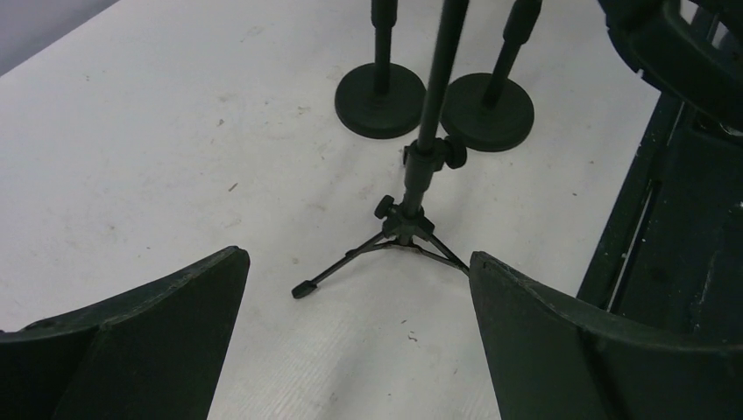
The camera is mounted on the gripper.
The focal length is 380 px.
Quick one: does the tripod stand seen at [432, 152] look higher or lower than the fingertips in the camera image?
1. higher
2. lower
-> 1
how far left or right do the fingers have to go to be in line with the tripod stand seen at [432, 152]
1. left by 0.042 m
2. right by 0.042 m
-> 2
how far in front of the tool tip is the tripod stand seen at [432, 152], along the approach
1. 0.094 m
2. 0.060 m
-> 1
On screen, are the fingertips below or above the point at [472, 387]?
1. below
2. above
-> 2
